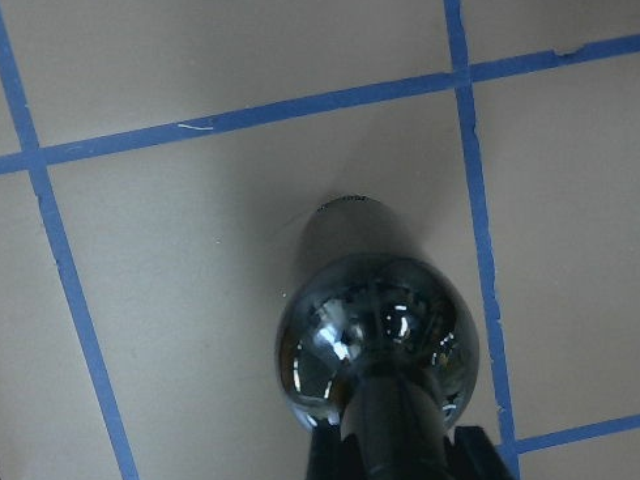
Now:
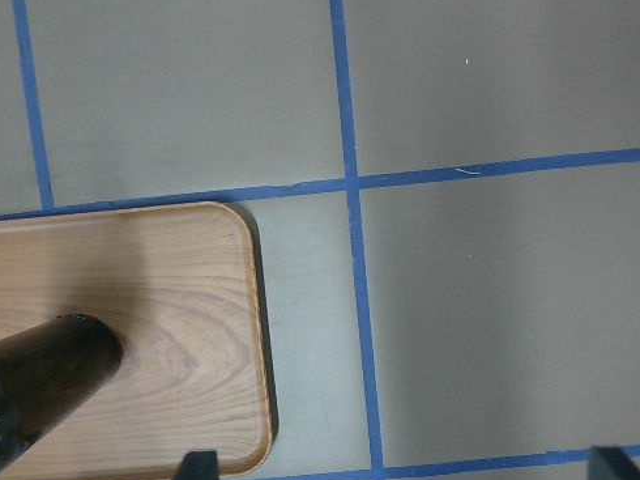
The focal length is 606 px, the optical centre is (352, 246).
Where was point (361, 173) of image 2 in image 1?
[44, 143]
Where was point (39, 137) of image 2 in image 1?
out of view
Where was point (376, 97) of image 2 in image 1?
[45, 28]
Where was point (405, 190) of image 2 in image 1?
[112, 160]
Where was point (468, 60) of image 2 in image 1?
out of view
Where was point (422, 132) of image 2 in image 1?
[122, 75]
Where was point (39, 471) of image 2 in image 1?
out of view
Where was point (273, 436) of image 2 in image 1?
out of view
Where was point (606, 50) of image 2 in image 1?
out of view
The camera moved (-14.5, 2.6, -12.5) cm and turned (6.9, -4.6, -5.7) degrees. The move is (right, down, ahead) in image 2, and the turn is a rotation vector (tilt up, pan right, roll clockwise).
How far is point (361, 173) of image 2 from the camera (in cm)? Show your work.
Same point in image 1: (44, 143)
Lens distortion: small
Without the rotation = (44, 143) rotated by (-6.9, 4.6, 5.7) degrees = (115, 193)
Shift in x = 115 - 361 = -246 px
Pixels from centre = 115 - 352 = -237 px
Depth = (focal length * move right - pixels from centre * move ahead) / shift = (606 * (-14.5) - (-237) * (-12.5)) / (-246) = (-8787 - 2962.5) / (-246) = -11749.5 / (-246) = 47.8 cm
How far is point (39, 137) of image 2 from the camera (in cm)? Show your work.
Same point in image 1: out of view, so can't triangulate
Depth ~ 47.9 cm
